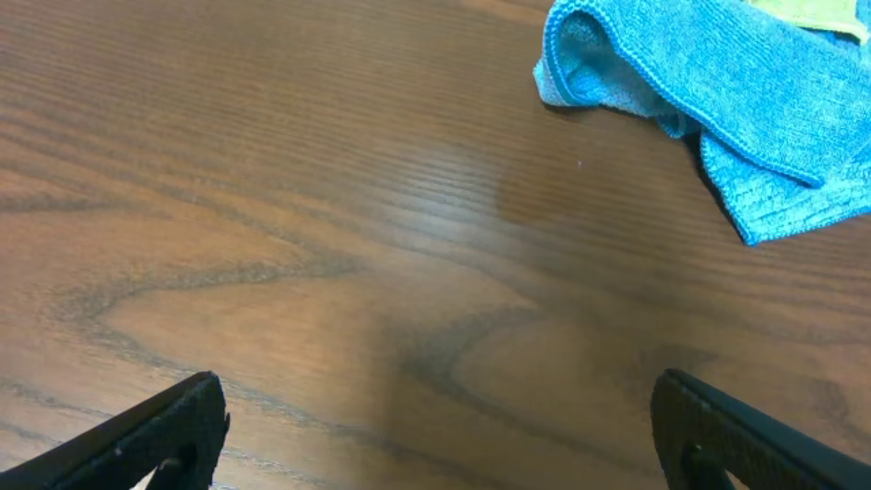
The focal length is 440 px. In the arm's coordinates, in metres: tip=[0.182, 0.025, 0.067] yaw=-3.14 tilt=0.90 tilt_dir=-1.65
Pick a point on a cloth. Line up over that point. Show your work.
Cloth: pixel (697, 63)
Going straight down, the gripper lands at: (409, 432)
Offset right in the picture ~ 0.121 m
Offset up in the picture ~ 0.151 m
Picture right, in the arm's axes = (cos(yaw), sin(yaw)) = (cos(-3.14), sin(-3.14)) = (-1.000, -0.002)
Picture up, in the arm's axes = (-sin(yaw), cos(yaw)) = (0.002, -1.000)
Move = offset right * picture right + offset up * picture up = 0.121 * (-1.000, -0.002) + 0.151 * (0.002, -1.000) = (-0.121, -0.151) m
Goal = tip + move = (0.182, 0.025) + (-0.121, -0.151) = (0.061, -0.126) m
Length of the move = sqrt((-0.121)**2 + (-0.151)**2) = 0.193 m
Lined up before moving (within 0.02 m)? 0.193 >= 0.02, so no
